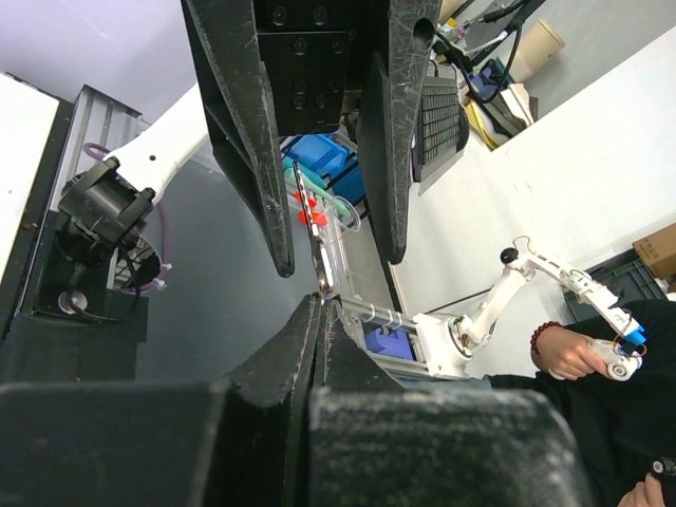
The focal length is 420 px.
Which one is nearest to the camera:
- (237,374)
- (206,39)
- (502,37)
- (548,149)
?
(237,374)

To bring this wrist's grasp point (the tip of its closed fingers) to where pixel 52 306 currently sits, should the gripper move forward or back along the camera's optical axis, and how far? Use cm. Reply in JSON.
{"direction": "forward", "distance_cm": 30.9}

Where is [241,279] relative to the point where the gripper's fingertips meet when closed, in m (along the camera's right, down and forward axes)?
(-0.154, 0.018, 0.553)

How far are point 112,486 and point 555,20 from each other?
3.240 meters

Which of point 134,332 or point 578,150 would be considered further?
point 578,150

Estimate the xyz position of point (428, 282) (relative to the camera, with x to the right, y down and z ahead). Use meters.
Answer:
(0.556, 0.146, 2.498)

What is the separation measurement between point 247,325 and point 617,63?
8.464 ft

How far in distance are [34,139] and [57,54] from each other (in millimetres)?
150

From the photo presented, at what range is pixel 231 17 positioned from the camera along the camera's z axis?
0.121 metres

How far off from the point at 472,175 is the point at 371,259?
802mm

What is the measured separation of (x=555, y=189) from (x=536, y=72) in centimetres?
90.6

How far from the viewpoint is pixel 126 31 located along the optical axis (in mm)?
596

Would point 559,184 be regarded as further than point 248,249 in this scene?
Yes

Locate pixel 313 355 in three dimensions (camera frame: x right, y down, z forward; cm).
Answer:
(-0.5, 2.2, 9.3)

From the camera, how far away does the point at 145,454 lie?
3.0 centimetres

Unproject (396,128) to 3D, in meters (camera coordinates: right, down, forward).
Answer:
(0.021, -0.044, 0.142)

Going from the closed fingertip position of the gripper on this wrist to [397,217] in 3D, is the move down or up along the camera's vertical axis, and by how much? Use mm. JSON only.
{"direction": "up", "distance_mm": 32}

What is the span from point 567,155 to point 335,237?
1.758m

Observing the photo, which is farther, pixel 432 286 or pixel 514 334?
pixel 432 286

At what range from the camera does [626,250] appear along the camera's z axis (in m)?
1.870

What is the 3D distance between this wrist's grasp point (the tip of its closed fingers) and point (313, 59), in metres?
0.095

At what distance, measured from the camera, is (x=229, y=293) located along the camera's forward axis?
66.7 cm

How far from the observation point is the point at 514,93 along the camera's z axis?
2.488 meters

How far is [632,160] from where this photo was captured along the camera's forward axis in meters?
1.946

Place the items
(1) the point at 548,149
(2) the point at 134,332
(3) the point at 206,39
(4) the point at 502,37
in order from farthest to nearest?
(1) the point at 548,149 → (2) the point at 134,332 → (4) the point at 502,37 → (3) the point at 206,39

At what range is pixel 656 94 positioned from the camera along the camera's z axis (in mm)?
1949

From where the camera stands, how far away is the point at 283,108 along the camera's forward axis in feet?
0.587
